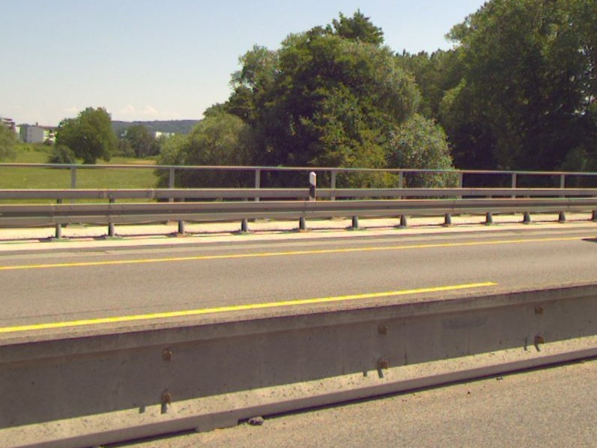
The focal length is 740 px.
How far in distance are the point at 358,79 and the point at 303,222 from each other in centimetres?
5187

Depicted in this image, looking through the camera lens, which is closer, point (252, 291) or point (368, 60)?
point (252, 291)

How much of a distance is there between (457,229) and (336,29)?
59976mm

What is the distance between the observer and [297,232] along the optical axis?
46.5 ft

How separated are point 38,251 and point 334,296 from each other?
16.8 ft

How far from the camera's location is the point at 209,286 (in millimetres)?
8641

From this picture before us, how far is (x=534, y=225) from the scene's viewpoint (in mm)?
17431

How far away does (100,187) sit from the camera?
504 inches

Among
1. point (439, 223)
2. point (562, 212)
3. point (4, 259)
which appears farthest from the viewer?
point (562, 212)

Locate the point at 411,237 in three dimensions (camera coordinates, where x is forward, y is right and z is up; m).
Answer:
(14.03, 2.12, -0.24)

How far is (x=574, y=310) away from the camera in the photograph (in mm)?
6040

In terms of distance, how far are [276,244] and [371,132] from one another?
52.2m

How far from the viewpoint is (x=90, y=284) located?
8.39m

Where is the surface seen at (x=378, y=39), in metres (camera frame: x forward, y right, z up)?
(63.14, 6.81, 15.26)

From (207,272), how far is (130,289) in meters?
1.36

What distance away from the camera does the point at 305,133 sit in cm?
6072

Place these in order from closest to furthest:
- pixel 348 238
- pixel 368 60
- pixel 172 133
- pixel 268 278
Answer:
pixel 268 278 → pixel 348 238 → pixel 368 60 → pixel 172 133

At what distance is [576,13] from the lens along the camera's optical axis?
69394mm

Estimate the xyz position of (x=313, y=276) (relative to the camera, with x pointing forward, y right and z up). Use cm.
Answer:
(933, 18, -62)

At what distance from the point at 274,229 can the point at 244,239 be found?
3.60 ft

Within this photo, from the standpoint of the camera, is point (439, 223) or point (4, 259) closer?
point (4, 259)

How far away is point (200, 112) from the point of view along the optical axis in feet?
226

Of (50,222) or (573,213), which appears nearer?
(50,222)
